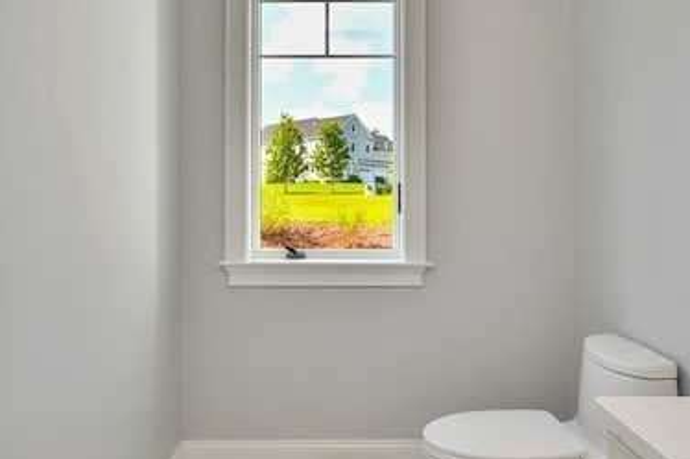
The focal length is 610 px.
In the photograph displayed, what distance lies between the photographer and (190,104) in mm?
2479

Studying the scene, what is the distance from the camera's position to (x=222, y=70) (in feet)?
8.13

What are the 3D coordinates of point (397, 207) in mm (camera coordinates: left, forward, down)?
(-217, 2484, -88)

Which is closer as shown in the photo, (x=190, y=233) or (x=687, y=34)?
(x=687, y=34)

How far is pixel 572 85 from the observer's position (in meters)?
2.39

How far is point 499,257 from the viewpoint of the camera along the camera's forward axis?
2.42 metres

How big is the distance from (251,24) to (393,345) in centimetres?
141

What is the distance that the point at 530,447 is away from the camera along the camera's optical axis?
1.68 meters

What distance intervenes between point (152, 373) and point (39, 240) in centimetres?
91

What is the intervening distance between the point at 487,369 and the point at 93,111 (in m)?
1.69

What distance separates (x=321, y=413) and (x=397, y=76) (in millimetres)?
1395

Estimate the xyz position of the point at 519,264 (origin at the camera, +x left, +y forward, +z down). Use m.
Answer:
(-0.70, 2.42, 0.14)

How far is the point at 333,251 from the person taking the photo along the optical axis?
252cm

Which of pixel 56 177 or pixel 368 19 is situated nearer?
pixel 56 177

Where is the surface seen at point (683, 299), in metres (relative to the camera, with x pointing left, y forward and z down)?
(-0.92, 1.61, 0.19)

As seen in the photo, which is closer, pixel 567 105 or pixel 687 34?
pixel 687 34

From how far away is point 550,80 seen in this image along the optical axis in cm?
241

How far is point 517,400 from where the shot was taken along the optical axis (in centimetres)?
239

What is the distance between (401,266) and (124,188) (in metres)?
1.07

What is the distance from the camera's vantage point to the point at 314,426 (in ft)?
8.08

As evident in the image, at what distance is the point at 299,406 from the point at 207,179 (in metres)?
0.98
